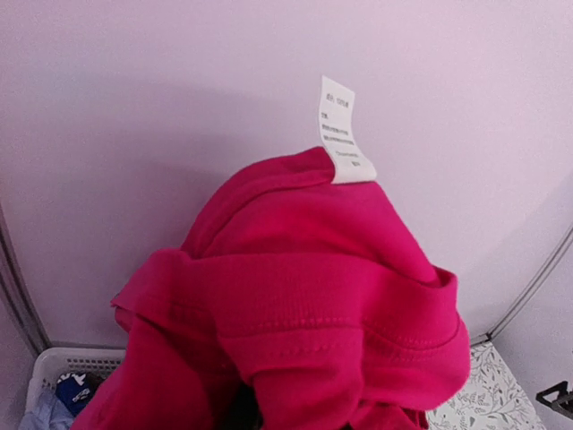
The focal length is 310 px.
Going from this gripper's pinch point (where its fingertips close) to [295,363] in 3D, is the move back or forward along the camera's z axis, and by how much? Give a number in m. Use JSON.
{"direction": "back", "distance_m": 0.028}

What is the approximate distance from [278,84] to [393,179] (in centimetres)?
17.6

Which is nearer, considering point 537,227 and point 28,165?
point 28,165

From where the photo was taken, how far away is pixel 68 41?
0.182m

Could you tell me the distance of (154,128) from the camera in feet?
0.809

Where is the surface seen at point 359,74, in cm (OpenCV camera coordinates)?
(7.1, -12.8, 26.2)

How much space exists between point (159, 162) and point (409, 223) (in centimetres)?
31.9

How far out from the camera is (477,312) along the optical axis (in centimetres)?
65.9

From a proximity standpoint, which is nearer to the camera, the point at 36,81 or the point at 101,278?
the point at 36,81

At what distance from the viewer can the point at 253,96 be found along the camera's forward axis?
25.3 centimetres

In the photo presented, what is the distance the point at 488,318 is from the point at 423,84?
777mm

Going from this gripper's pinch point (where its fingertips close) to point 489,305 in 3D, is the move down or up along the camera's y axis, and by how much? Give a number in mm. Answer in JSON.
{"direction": "down", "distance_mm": 200}

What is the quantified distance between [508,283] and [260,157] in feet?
2.417

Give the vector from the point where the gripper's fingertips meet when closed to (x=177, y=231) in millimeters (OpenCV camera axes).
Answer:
(-114, -30, 219)

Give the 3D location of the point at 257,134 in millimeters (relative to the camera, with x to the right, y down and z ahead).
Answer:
(-24, -70, 275)

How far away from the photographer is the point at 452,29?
24.8 cm

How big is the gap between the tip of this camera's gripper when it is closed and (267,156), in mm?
222

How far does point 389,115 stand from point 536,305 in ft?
2.836

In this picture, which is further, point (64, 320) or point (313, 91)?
point (64, 320)

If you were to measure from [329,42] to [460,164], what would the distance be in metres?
0.241

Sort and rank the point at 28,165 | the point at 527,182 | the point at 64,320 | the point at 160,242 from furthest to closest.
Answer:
the point at 527,182, the point at 64,320, the point at 160,242, the point at 28,165

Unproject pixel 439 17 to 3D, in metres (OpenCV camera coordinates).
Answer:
(0.157, -0.195, 0.238)

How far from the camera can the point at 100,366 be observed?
37.6 cm

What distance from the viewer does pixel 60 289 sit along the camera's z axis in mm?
317

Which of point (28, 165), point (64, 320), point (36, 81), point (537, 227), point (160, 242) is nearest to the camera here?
point (36, 81)

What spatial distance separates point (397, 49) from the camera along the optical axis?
253mm

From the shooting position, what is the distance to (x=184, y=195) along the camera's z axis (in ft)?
0.958
